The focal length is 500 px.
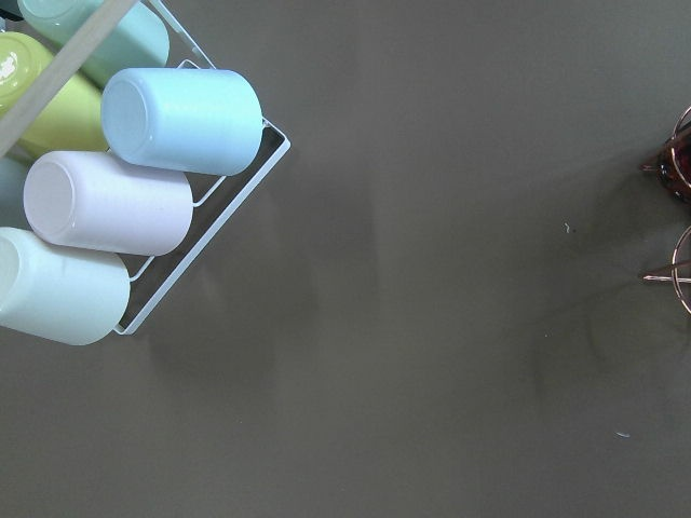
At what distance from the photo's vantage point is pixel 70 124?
35.7 cm

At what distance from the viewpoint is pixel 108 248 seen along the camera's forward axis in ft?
1.100

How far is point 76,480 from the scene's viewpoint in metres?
0.440

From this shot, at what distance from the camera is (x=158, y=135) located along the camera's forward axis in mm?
304

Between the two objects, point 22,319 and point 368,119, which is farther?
point 368,119

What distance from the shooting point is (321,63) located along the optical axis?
46.1 cm

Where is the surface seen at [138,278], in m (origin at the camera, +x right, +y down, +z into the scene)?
(-0.188, 0.015, 0.455)

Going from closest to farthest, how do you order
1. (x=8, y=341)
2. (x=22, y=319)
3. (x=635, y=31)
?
(x=22, y=319)
(x=635, y=31)
(x=8, y=341)

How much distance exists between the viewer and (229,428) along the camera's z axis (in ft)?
1.400

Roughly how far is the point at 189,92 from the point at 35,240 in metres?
0.131

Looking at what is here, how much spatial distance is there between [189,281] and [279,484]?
19.0cm

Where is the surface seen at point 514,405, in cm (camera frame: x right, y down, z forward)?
(13.3, 11.3, 39.6)

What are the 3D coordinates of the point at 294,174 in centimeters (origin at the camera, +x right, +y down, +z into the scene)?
(-4.6, -7.9, 45.0)

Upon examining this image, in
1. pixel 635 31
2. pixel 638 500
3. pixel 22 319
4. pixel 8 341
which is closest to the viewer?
pixel 22 319

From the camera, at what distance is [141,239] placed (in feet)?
1.117

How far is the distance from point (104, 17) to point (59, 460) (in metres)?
0.370

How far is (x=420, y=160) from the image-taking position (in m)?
0.435

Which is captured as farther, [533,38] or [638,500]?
[533,38]

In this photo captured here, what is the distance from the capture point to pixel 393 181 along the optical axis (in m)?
0.435

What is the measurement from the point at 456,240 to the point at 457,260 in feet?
0.057

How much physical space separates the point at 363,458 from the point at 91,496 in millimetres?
242

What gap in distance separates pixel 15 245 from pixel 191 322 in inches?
6.76

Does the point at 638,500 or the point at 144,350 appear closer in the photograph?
the point at 638,500
